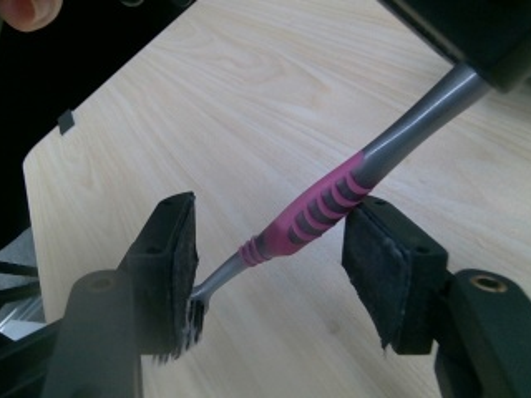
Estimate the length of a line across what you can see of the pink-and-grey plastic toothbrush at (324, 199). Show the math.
Actual span ≈ 1.1 cm
Endpoints: (313, 186), (340, 217)
Span in the image = √((340 - 313)² + (217 - 186)²) = 41 px
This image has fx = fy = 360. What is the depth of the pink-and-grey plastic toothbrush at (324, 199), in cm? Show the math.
Depth = focal length × actual span / span in the image = 360 × 1.1 / 41 = 9.7 cm
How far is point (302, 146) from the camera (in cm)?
22.9
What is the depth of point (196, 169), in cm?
26.6
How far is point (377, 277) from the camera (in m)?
0.08
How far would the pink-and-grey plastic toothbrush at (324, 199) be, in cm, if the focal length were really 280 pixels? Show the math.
Depth = focal length × actual span / span in the image = 280 × 1.1 / 41 = 7.5 cm
